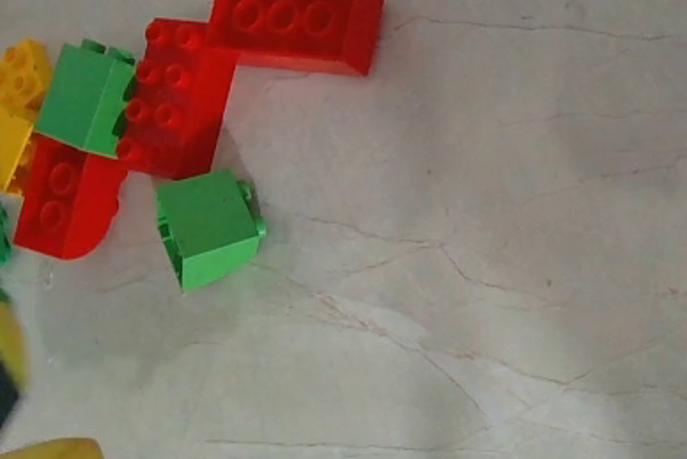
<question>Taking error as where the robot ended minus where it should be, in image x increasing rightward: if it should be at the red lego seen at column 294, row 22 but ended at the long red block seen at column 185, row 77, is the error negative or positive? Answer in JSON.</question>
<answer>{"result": "negative"}</answer>
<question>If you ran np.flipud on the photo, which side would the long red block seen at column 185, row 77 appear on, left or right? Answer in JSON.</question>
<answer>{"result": "left"}</answer>
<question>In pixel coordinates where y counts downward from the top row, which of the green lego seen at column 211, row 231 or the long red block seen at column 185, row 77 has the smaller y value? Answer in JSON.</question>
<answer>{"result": "the long red block"}</answer>
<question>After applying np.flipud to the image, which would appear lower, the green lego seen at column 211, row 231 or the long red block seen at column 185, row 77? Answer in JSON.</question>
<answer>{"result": "the long red block"}</answer>
